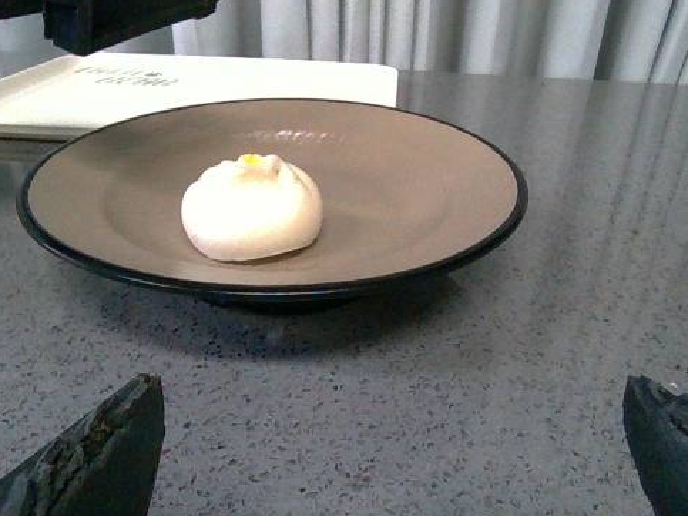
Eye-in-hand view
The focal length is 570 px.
What width must the gripper clear to close on the small pale cream-white steamed bun seen at 252,208, in meters? Return JSON. -> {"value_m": 0.057}
So how far is the small pale cream-white steamed bun seen at 252,208 from the wide shallow round plate seen at 428,178, in meters? Return JSON. -> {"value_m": 0.111}
Work out how far the small pale cream-white steamed bun seen at 252,208 is from the camera's viewpoint. Answer in meters. Return JSON. -> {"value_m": 0.218}
Pick the farther one: the grey speckled stone worktop seen at 477,402 or the wide shallow round plate seen at 428,178. Return JSON. -> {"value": "wide shallow round plate"}
